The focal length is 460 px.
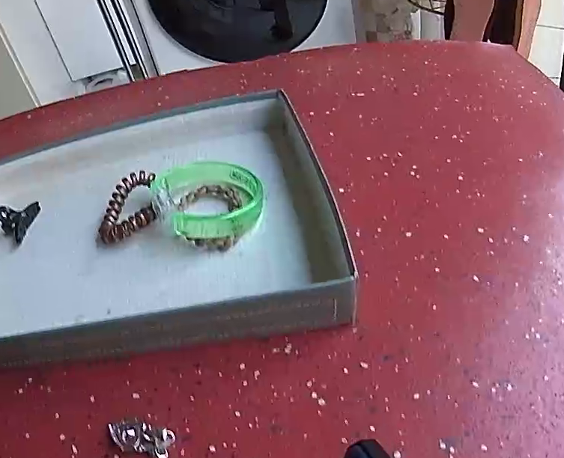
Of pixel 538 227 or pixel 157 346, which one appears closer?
pixel 157 346

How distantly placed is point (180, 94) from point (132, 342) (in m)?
0.33

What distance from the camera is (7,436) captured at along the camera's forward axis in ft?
0.66

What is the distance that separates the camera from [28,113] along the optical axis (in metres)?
0.52

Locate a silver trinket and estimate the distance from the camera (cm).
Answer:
(141,441), 19.5 cm

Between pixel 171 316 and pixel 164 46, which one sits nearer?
pixel 171 316

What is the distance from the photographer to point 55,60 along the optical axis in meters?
1.21

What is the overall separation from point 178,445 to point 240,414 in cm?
3.4

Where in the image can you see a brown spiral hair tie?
(126, 218)

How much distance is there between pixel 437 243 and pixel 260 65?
319mm

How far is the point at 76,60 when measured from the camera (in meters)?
1.25

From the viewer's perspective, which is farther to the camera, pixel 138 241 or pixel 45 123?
pixel 45 123

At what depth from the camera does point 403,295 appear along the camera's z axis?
10.10 inches

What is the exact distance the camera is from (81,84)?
132.5cm

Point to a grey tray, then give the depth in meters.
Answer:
[128, 339], 0.224 meters

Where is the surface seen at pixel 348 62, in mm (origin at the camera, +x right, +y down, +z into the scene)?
(83, -185, 491)

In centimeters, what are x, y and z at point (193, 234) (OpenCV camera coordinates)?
(-5.4, 0.3, 27.8)

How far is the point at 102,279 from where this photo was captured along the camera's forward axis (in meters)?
0.28

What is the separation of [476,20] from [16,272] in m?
0.96

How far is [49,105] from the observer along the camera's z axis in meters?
0.52

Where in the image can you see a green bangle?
(219, 210)
